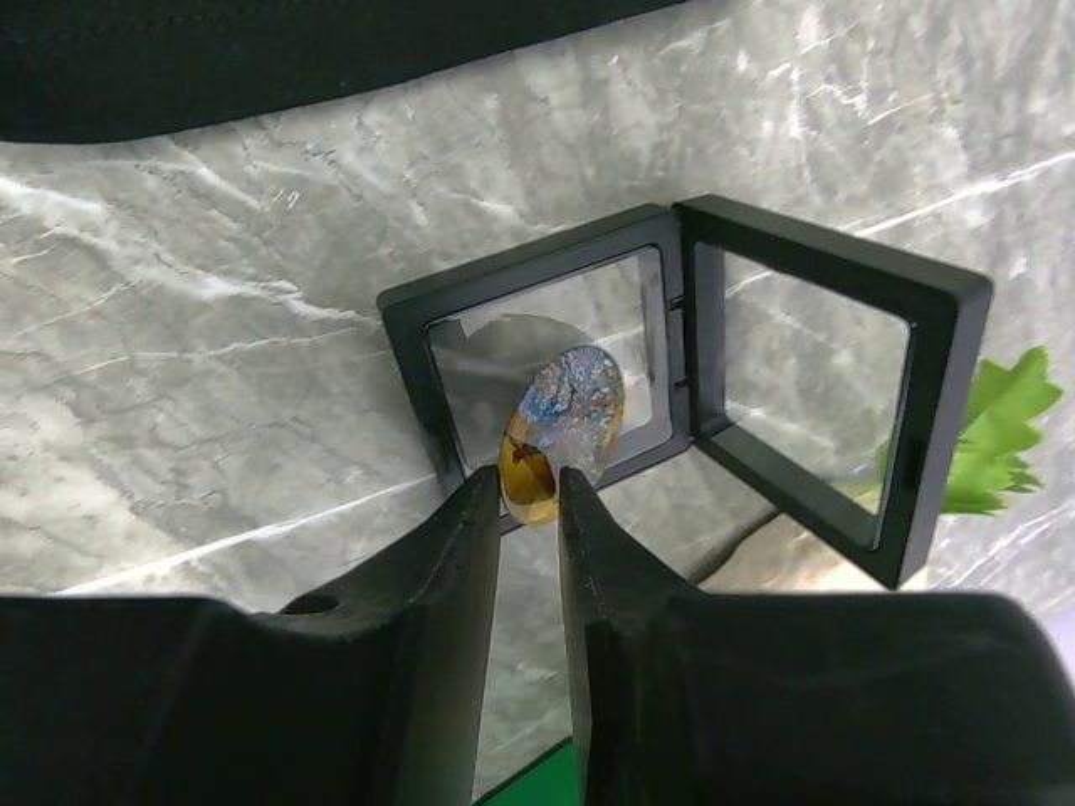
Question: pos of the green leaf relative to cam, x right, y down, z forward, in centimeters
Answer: [14.6, 0.9, 21.3]

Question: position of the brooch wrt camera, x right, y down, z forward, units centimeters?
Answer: [0.3, 0.6, 15.5]

